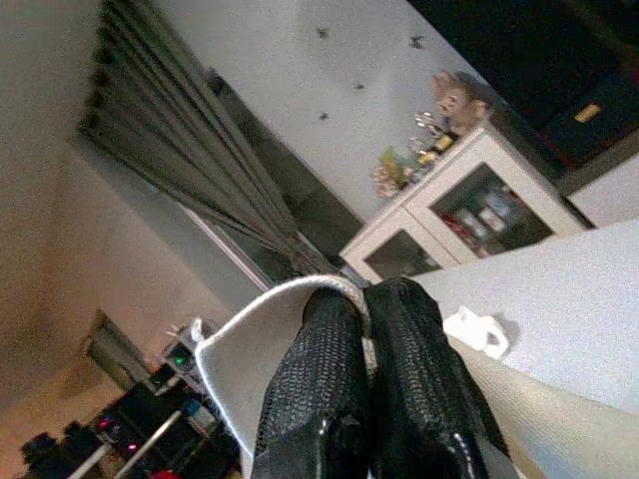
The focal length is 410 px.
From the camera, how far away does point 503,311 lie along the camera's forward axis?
0.653 metres

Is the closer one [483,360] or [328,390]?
[328,390]

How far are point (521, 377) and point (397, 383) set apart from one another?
0.220 ft

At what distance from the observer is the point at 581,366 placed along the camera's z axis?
43.1 cm

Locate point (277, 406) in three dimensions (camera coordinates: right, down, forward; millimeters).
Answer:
(-7, 27, 63)

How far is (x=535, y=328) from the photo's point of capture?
0.547 meters

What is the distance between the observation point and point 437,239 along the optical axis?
134.3 cm

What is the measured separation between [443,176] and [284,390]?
4.135 feet

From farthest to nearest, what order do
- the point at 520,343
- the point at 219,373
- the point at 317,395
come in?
the point at 520,343, the point at 219,373, the point at 317,395

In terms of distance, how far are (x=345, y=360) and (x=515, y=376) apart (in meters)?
0.070

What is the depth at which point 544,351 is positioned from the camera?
0.496 meters

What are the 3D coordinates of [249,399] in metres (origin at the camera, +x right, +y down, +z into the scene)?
(-0.017, 0.041, 0.099)

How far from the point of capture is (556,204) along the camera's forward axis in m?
1.095

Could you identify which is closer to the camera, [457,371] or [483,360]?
[457,371]

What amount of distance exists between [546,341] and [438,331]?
0.525 metres

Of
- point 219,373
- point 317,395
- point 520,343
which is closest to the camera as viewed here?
point 317,395

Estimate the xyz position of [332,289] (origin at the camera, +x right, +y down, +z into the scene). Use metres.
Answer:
(0.003, 0.012, 0.087)

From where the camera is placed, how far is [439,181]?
1.259 m

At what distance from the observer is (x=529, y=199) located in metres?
1.130

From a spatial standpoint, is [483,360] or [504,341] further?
[504,341]

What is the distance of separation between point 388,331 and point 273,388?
0.023 m

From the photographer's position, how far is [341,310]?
0.260 ft
